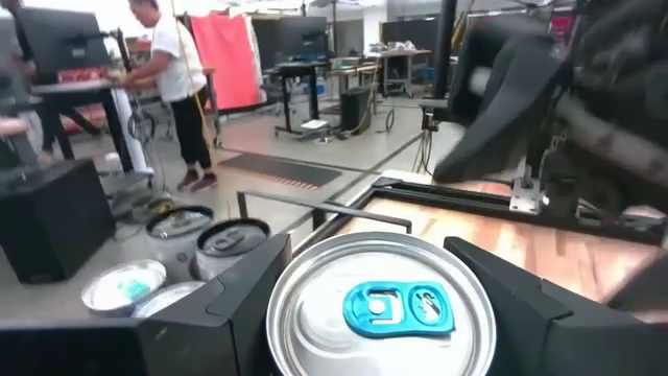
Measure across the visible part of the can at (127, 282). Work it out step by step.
Physical span ≈ 5.3 cm
Opposite edges: (94, 313), (152, 260)
Span in pixels = √((152 - 94)² + (313 - 260)²) = 79 px
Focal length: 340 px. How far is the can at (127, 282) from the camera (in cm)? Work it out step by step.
Distance = focal length · physical span / span in pixels = 340 · 5.3 / 79 = 22.8 cm
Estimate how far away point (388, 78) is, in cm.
542.1
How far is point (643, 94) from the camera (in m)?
0.133
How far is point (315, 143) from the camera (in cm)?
428.8
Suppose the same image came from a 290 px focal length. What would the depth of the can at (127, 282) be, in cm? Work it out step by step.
Distance = focal length · physical span / span in pixels = 290 · 5.3 / 79 = 19.5 cm
